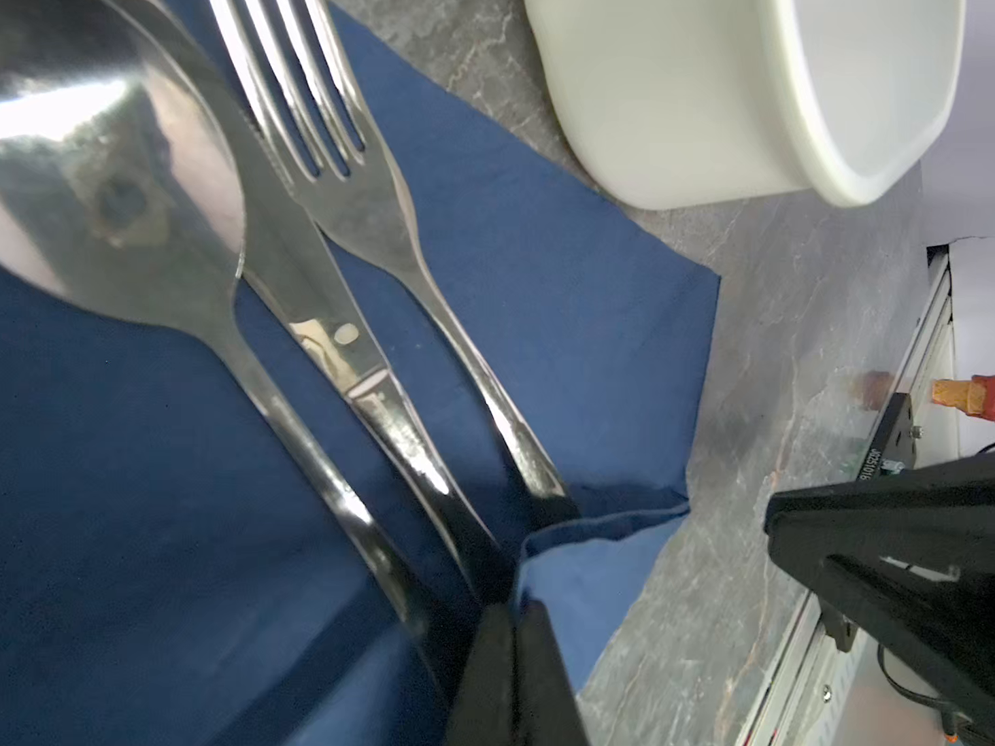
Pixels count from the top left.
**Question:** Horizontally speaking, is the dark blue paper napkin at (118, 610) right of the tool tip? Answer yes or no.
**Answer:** no

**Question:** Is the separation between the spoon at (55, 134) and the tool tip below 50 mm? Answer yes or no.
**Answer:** no

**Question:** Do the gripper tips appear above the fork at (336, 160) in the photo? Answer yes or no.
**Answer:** no

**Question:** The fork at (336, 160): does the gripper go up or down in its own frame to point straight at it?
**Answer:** up

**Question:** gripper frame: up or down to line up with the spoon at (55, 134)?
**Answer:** up

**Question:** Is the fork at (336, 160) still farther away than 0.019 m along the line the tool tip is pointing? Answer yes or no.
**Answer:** yes

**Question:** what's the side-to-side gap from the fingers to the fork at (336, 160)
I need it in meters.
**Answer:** left 0.033 m

